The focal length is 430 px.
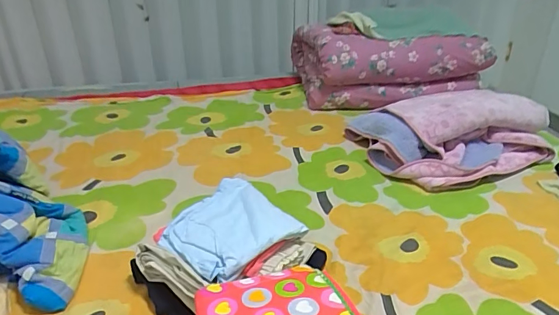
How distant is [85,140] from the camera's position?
1.424m

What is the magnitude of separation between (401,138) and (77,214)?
84.8 cm

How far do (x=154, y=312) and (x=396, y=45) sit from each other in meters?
1.046

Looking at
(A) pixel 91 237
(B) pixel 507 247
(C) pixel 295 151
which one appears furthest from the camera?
(C) pixel 295 151

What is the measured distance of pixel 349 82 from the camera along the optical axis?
1.406 m

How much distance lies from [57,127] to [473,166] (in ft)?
4.544

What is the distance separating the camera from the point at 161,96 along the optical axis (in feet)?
5.641

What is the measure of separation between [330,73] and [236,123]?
0.394m

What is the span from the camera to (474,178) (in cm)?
109.5

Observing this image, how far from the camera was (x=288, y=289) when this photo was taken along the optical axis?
666 mm

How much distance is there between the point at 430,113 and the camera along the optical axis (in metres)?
1.151

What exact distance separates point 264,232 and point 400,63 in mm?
836

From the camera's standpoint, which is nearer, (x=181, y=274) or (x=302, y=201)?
(x=181, y=274)

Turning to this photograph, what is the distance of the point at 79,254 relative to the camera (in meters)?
0.922

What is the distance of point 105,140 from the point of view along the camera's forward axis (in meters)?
1.420

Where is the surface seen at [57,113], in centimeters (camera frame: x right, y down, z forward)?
(-83.6, -16.6, 160.5)

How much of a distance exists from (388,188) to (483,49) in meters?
0.655

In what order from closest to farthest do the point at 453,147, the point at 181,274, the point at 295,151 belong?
the point at 181,274 → the point at 453,147 → the point at 295,151

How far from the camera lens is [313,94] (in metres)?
1.478

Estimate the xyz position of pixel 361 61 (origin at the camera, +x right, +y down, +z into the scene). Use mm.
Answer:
(262, -305, 1365)

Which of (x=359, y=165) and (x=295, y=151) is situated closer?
(x=359, y=165)

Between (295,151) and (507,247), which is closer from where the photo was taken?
(507,247)

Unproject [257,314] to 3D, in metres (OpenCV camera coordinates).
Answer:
(-0.032, 0.226, 0.614)
